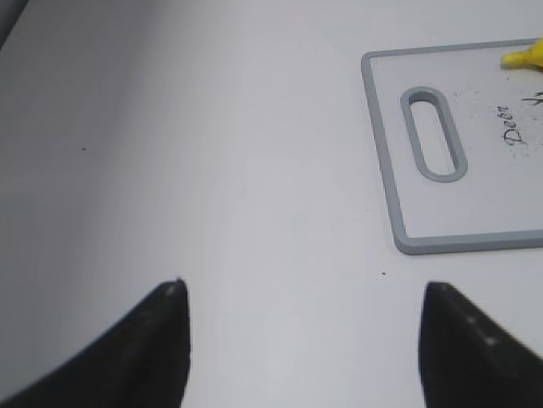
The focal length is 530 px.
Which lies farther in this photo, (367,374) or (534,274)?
(534,274)

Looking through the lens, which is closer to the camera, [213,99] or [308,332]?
[308,332]

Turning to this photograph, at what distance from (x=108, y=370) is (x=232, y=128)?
1.362 ft

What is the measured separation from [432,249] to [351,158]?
10.7 cm

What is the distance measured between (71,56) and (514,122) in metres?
0.448

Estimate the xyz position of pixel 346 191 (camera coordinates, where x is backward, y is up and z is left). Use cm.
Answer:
(-43.0, 1.0, -6.0)

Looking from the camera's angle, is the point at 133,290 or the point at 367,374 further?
the point at 133,290

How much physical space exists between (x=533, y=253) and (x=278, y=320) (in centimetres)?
18.8

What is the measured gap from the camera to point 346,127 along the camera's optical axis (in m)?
0.473

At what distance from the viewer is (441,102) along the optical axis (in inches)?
18.54

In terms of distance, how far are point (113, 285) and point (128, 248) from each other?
3.2cm

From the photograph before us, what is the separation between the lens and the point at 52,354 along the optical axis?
37.3 cm

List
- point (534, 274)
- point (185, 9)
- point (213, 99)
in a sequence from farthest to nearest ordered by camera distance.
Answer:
1. point (185, 9)
2. point (213, 99)
3. point (534, 274)

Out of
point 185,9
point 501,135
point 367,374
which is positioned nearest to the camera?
point 367,374

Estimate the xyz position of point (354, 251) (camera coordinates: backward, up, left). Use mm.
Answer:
(-395, -35, -62)

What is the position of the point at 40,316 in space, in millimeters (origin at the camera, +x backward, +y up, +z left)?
(-391, -79, 162)

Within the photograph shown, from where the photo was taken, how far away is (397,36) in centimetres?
54.3

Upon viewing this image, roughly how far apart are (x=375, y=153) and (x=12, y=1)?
476 millimetres

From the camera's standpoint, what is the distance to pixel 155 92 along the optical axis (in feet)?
1.729

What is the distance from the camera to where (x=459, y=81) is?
0.485m

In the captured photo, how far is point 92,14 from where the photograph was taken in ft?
2.043

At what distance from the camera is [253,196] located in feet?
1.430

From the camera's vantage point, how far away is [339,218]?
1.361ft
